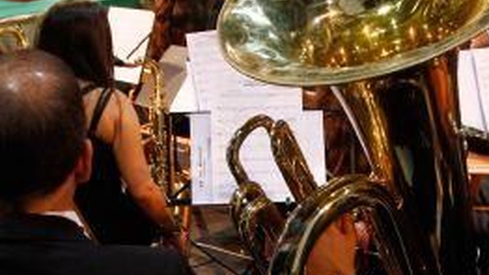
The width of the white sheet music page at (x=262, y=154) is 0.22m.
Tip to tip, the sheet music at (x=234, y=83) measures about 0.29m.
